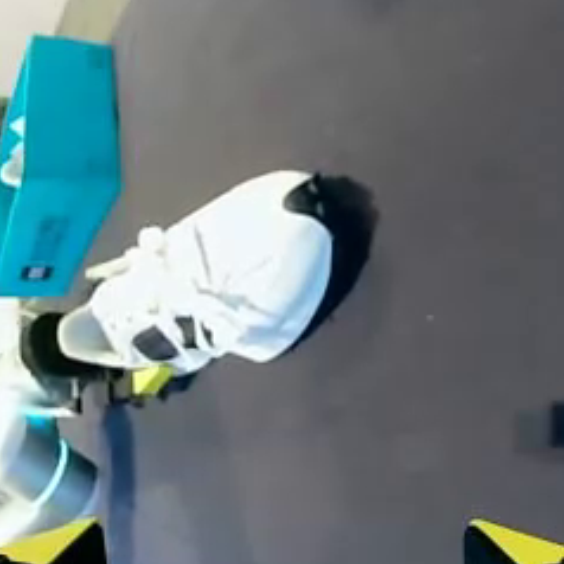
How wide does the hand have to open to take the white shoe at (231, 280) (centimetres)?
9.4
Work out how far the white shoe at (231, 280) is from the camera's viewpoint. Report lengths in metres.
0.301
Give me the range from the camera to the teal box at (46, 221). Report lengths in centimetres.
63.0
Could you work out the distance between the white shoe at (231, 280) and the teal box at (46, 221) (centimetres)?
47.0
